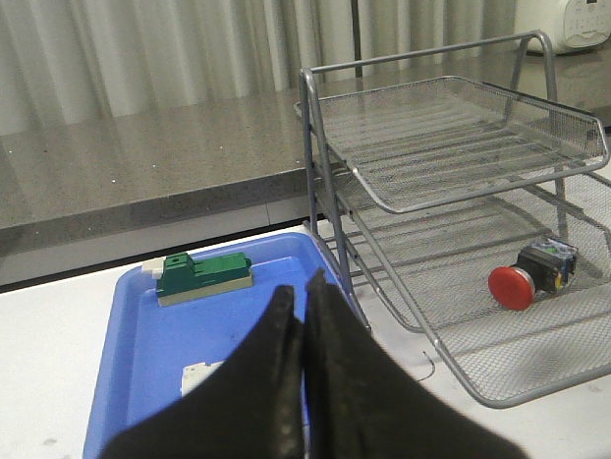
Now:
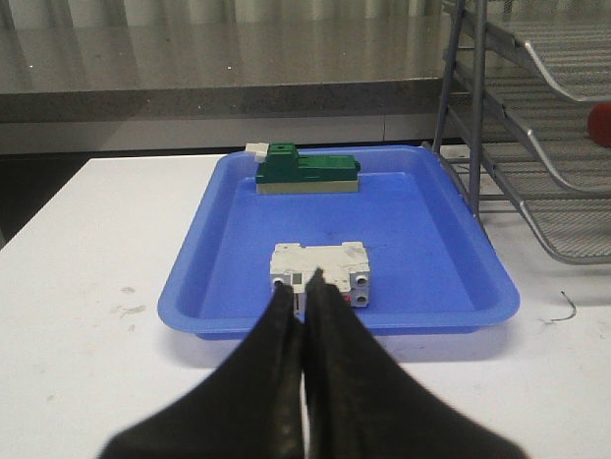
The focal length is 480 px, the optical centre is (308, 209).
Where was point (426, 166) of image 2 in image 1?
[307, 250]
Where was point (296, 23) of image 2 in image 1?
[173, 111]
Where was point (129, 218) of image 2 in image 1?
[36, 360]
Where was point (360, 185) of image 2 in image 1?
[253, 278]
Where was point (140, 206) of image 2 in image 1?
[46, 344]
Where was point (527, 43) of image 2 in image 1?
[354, 170]
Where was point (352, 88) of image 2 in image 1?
[232, 188]
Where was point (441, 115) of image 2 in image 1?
[312, 203]
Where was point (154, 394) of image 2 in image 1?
out of view
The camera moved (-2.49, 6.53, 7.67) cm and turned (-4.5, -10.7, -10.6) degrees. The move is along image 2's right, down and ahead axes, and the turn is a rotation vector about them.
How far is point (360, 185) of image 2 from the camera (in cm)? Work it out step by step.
Match in image 1: (253, 278)
Lens distortion: small
With the camera's turn undone = (253, 278) rotated by (4.5, 10.7, 10.6) degrees = (334, 237)
Shift in y = 237 − 185 = 52 px
Pixels from centre = 237 − 209 = 28 px
Depth = (focal length × move down − pixels from centre × move ahead) / shift = (480 × 6.53 − 28 × 7.67) / 52 = (3134.4 − 214.76) / 52 = 2919.64 / 52 = 56.1 cm
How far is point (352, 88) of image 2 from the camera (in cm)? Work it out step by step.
Match in image 1: (232, 188)
Lens distortion: small
With the camera's turn undone = (232, 188) rotated by (4.5, 10.7, 10.6) degrees = (330, 145)
Shift in y = 145 − 88 = 57 px
Pixels from centre = 145 − 209 = -64 px
Depth = (focal length × move down − pixels from centre × move ahead) / shift = (480 × 6.53 − (-64) × 7.67) / 57 = (3134.4 − (-490.88)) / 57 = 3625.28 / 57 = 63.6 cm
